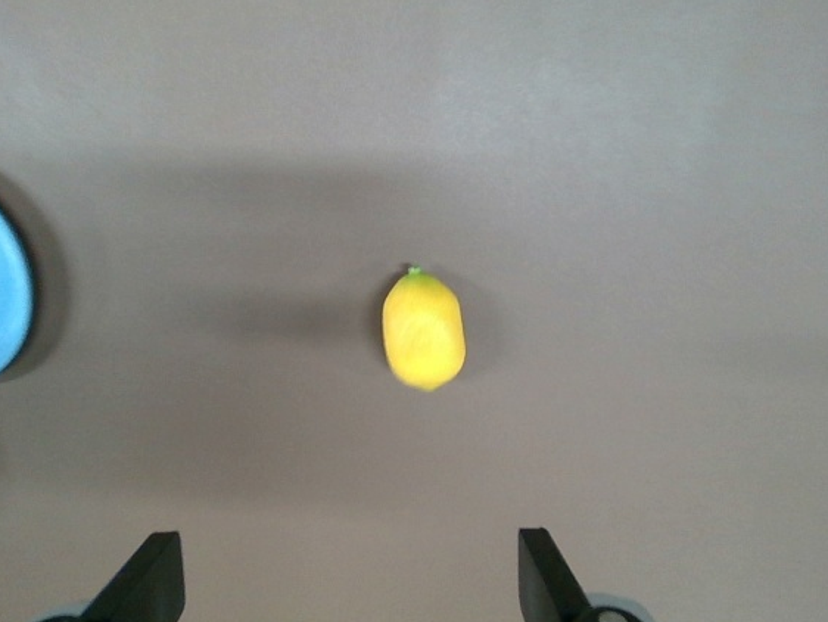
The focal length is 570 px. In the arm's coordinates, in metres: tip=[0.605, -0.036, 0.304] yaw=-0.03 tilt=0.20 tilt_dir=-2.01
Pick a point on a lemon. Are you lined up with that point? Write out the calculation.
Lemon: pixel (423, 330)
Where the gripper would land: (398, 309)
Error right in the picture ~ 0.017 m
Error up in the picture ~ -0.013 m
Picture right, in the arm's axes = (cos(yaw), sin(yaw)) = (cos(-0.03), sin(-0.03)) = (1.000, -0.030)
Picture up, in the arm's axes = (-sin(yaw), cos(yaw)) = (0.030, 1.000)
Move = error right * picture right + error up * picture up = 0.017 * (1.000, -0.030) + (-0.013) * (0.030, 1.000) = (0.017, -0.014) m
Goal = tip + move = (0.605, -0.036) + (0.017, -0.014) = (0.622, -0.050) m
Length of the move = sqrt(0.017**2 + (-0.014)**2) = 0.022 m
Lined up (within 0.02 m)? 0.022 >= 0.02, so no
